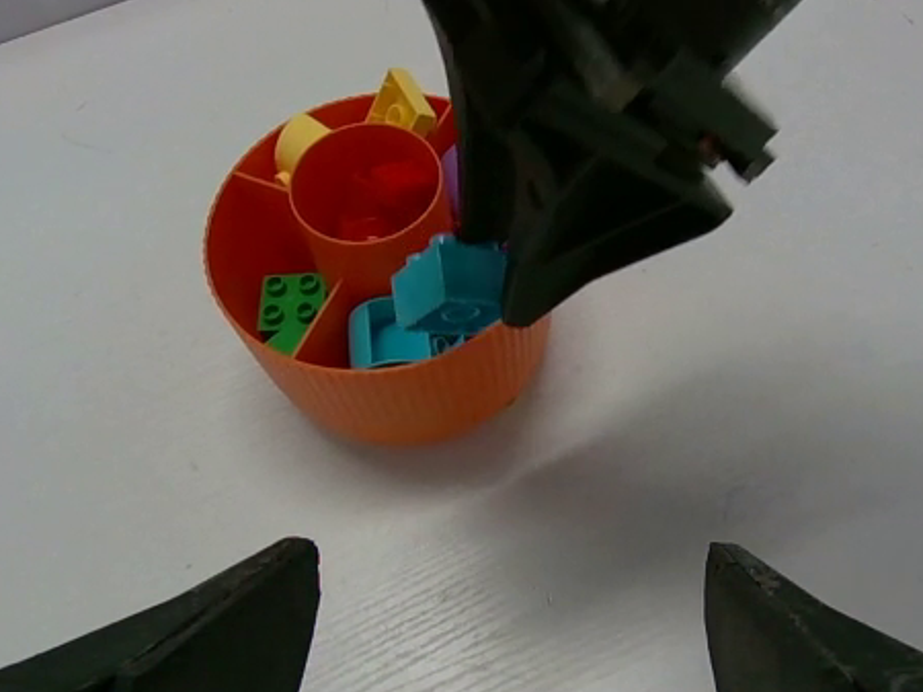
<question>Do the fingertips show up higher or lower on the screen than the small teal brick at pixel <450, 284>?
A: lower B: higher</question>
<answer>A: lower</answer>
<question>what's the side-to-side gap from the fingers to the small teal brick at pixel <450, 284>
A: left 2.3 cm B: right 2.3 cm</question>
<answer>A: left 2.3 cm</answer>
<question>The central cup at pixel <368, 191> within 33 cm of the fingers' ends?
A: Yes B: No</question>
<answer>A: Yes</answer>
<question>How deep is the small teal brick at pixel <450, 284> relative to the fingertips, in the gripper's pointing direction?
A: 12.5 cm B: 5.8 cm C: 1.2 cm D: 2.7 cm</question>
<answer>A: 12.5 cm</answer>
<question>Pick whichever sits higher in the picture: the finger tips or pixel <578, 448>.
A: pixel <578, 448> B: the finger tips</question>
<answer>A: pixel <578, 448></answer>
